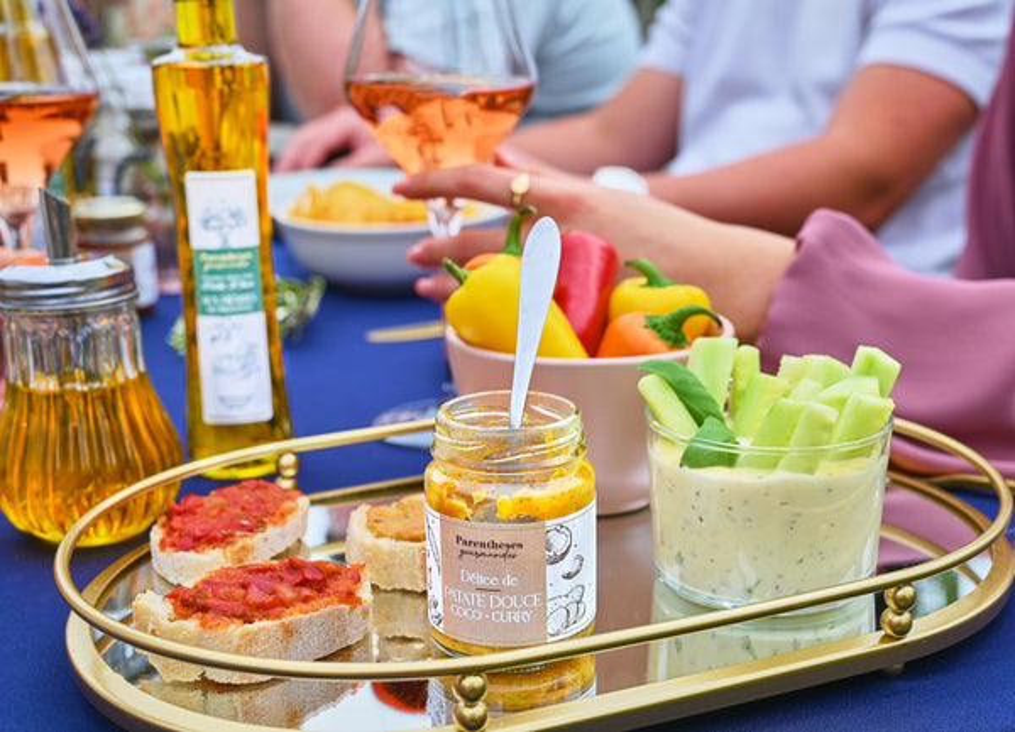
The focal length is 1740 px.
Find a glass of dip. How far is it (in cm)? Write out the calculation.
Position in the image: (765, 516)
Opposite edges: (653, 526), (880, 506)
Size in pixels = sqrt((880 - 653)^2 + (526 - 506)^2) = 228 px
Actual size ≈ 8.7 cm
Distance from the camera = focal length * actual size / size in pixels = 1740 * 8.7 / 228 = 66.4 cm
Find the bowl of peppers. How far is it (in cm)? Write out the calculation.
Position in the image: (581, 345)
Opposite edges: (445, 264), (645, 420)
Size in pixels = sqrt((645 - 445)^2 + (420 - 264)^2) = 254 px
Actual size ≈ 11.1 cm
Distance from the camera = focal length * actual size / size in pixels = 1740 * 11.1 / 254 = 76.0 cm
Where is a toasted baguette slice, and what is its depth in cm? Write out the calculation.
Position in the image: (252, 624)
Opposite edges: (137, 628), (371, 604)
Size in pixels = sqrt((371 - 137)^2 + (628 - 604)^2) = 235 px
Actual size ≈ 8.6 cm
Distance from the camera = focal length * actual size / size in pixels = 1740 * 8.6 / 235 = 63.7 cm
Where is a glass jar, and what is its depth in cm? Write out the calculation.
Position in the image: (510, 526)
Opposite edges: (506, 648), (510, 394)
Size in pixels = sqrt((510 - 506)^2 + (648 - 394)^2) = 254 px
Actual size ≈ 9.1 cm
Distance from the camera = focal length * actual size / size in pixels = 1740 * 9.1 / 254 = 62.3 cm
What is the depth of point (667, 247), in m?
0.894
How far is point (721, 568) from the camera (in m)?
0.668
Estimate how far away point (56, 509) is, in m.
0.747
